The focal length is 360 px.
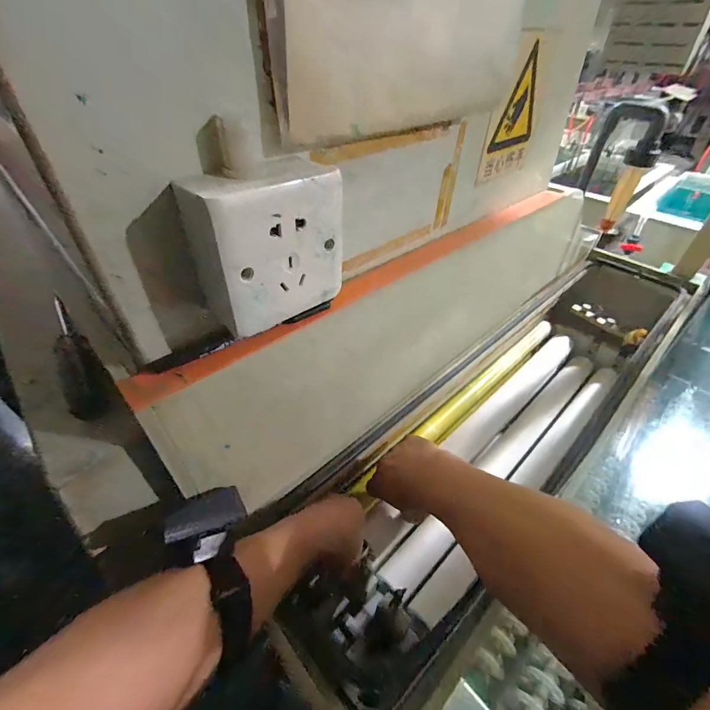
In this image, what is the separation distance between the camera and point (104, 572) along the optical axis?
28.0 cm

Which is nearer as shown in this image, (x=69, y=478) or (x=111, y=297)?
(x=111, y=297)

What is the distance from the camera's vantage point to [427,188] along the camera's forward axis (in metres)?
0.348

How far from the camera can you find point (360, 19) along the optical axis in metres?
0.205

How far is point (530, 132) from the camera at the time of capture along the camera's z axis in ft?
1.411

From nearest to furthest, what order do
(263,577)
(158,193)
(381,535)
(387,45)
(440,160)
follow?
1. (158,193)
2. (387,45)
3. (263,577)
4. (440,160)
5. (381,535)

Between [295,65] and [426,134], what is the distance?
0.511 ft

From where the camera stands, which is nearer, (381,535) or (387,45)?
(387,45)

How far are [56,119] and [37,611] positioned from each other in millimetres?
313

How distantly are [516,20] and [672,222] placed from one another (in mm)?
2126

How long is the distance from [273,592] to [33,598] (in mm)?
163

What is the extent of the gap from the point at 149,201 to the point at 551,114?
0.495 metres

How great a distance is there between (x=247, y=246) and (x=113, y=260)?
0.233ft

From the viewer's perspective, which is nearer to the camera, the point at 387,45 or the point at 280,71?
the point at 280,71

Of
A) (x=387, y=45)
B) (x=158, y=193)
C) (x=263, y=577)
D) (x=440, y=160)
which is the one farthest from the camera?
(x=440, y=160)

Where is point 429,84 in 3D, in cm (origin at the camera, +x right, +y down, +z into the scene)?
(5.4, -19.6, 25.8)

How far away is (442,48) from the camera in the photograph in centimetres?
24.8

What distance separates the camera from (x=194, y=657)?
20.7 cm

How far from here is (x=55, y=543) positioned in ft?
0.803

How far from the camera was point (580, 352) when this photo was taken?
0.829m

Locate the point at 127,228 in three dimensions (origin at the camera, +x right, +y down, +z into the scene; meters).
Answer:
(-0.119, -0.066, 0.186)

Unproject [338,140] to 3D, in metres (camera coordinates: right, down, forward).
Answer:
(-0.011, -0.142, 0.235)

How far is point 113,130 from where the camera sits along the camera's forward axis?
16.1 cm
